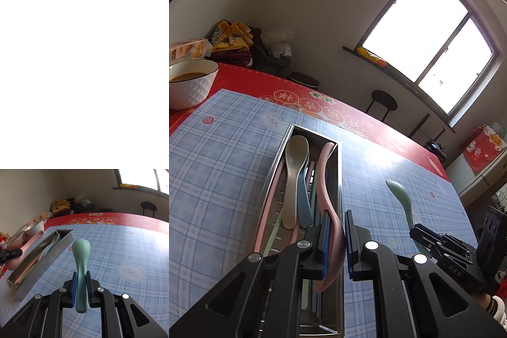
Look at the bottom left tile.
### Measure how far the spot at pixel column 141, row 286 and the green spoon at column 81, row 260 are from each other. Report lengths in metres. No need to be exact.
Approx. 0.13 metres.

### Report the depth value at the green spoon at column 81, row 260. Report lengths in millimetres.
Approx. 131 millimetres.

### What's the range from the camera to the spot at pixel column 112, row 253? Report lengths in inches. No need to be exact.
Approx. 8 inches.

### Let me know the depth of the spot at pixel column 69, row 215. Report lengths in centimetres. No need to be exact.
Approx. 61 centimetres.

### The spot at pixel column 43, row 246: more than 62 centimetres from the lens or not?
No.

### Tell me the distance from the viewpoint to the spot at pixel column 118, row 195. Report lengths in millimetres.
Approx. 834 millimetres.

